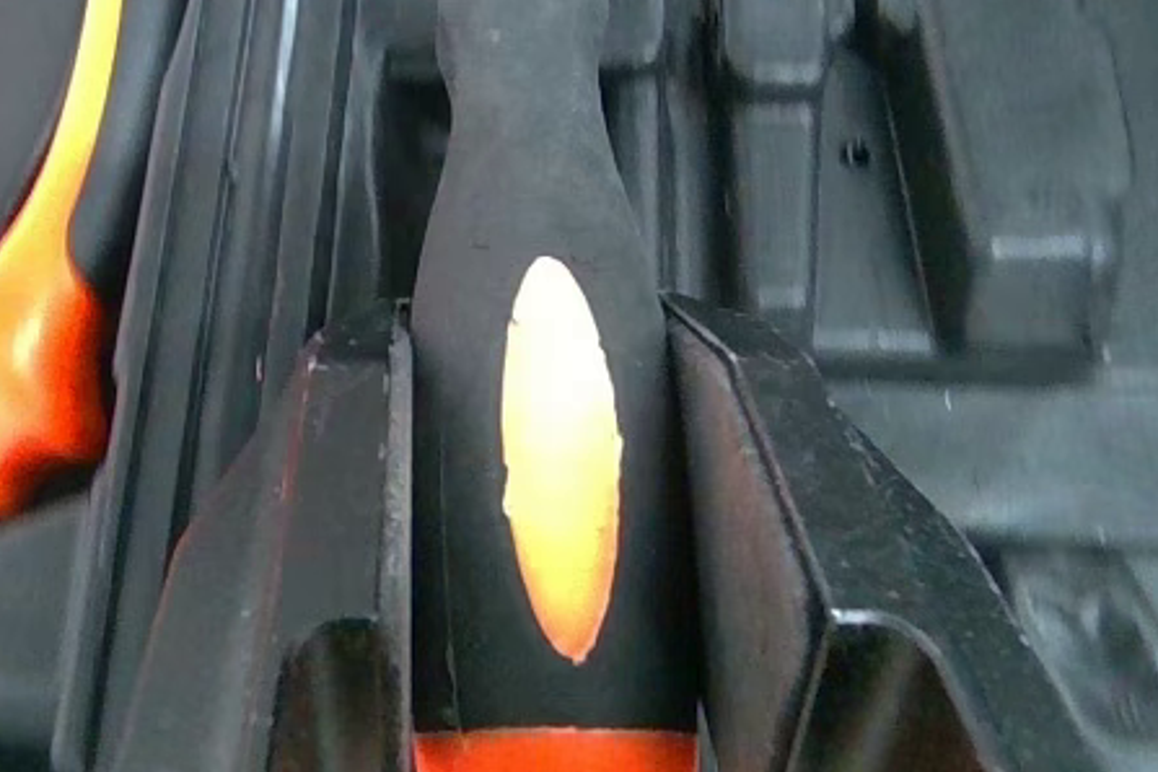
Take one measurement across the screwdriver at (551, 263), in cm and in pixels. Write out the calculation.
Actual size ≈ 1.9 cm
Opposite edges: (420, 264), (648, 263)
Size in the image = √((648 - 420)² + (264 - 263)²) = 228 px
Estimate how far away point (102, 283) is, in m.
0.116
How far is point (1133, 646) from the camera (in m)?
0.106
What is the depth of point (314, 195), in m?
0.115
